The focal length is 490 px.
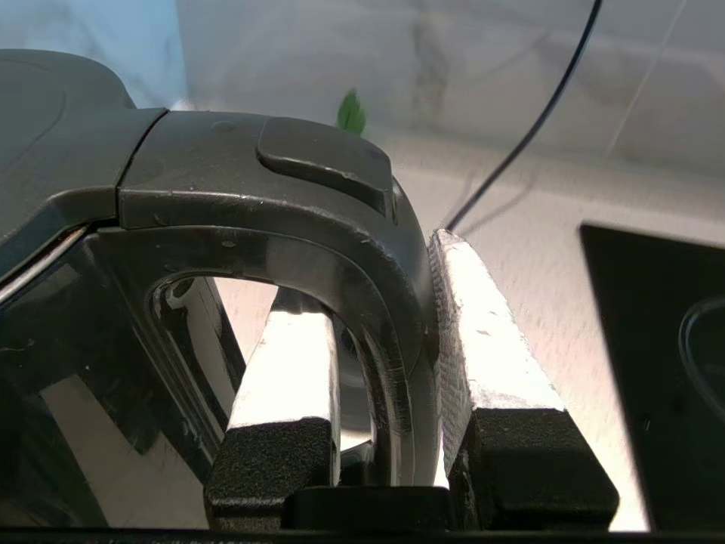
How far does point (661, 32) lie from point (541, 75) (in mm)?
110

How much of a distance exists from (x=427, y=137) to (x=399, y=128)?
0.118ft

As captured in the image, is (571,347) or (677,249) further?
(677,249)

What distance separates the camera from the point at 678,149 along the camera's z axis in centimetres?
55.1

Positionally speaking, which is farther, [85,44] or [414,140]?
[414,140]

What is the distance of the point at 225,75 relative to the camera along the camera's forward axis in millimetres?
573

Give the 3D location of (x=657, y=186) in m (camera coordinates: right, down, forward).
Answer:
(0.337, -0.098, 0.576)

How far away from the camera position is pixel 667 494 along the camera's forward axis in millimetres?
336

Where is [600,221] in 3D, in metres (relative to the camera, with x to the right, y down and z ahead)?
(0.264, -0.057, 0.558)

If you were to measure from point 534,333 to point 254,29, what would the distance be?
1.416 ft

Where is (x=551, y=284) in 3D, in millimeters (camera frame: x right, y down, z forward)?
(182, 12, 481)

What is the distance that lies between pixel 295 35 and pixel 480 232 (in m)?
0.294

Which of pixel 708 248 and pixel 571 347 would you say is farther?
pixel 708 248

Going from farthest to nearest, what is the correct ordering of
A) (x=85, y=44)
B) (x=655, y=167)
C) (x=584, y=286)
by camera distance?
(x=655, y=167)
(x=584, y=286)
(x=85, y=44)

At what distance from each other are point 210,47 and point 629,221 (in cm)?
51.5

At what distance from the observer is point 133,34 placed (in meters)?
0.464

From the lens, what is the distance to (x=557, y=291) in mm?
475

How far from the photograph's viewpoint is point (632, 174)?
1.888ft

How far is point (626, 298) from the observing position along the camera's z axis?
1.548 feet

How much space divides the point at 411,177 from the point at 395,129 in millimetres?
59

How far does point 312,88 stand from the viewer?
566mm

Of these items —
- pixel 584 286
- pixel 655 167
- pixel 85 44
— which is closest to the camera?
pixel 85 44

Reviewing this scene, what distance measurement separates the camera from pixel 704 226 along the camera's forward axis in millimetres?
570
